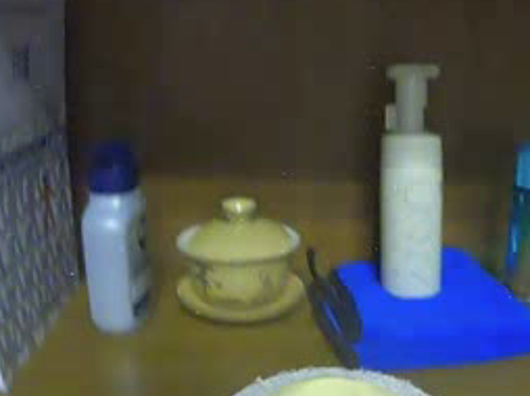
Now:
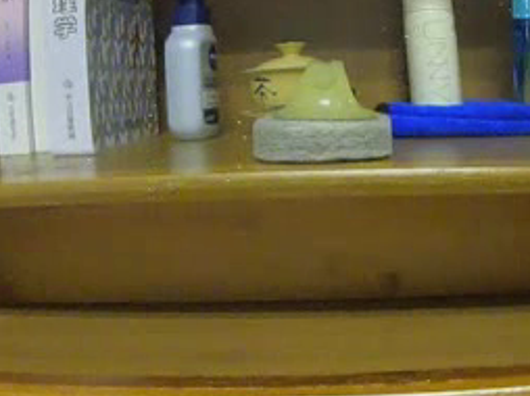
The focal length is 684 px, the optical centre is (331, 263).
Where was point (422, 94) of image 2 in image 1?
[396, 274]
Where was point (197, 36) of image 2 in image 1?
[121, 212]
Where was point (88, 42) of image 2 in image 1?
out of view
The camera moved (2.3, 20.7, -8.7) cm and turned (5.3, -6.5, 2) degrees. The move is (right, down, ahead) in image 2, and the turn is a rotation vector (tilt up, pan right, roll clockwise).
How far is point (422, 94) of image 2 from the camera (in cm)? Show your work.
Same point in image 1: (396, 274)
Lens distortion: too large to triangulate
Depth by eye ≈ 54.9 cm
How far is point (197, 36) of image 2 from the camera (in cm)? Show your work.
Same point in image 1: (121, 212)
Lens distortion: too large to triangulate
Depth by eye ≈ 49.6 cm
